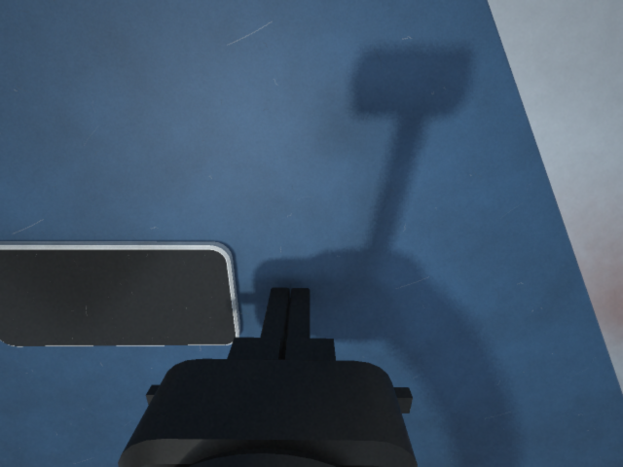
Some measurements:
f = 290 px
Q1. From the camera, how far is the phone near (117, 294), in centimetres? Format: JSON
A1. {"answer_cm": 17.8}

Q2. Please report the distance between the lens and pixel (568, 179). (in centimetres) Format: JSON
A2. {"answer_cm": 103.3}

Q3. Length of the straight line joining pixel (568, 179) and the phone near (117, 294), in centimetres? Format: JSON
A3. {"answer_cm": 136.5}

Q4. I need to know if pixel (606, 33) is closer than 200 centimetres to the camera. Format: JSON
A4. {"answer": true}

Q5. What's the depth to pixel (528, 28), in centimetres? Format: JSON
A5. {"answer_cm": 84.2}

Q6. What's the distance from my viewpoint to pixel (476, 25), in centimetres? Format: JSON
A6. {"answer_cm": 13.1}

